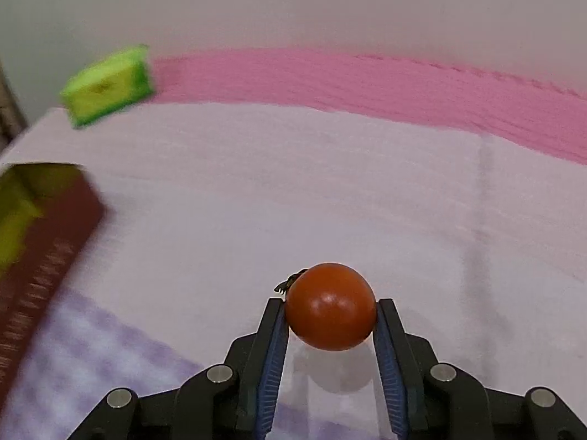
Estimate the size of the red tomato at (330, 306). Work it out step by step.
True size ≈ 3.0 cm
Opposite edges: (299, 276), (363, 339)
Size in pixels = √((363 − 299)² + (339 − 276)²) = 90 px
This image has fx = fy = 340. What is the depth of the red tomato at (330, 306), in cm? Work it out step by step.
Depth = focal length × true size ÷ size in pixels = 340 × 3.0 ÷ 90 = 11.3 cm
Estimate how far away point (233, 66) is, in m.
0.43
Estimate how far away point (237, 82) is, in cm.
38.4
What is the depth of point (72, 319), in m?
0.18
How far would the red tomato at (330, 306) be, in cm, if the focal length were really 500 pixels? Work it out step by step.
Depth = focal length × true size ÷ size in pixels = 500 × 3.0 ÷ 90 = 16.7 cm
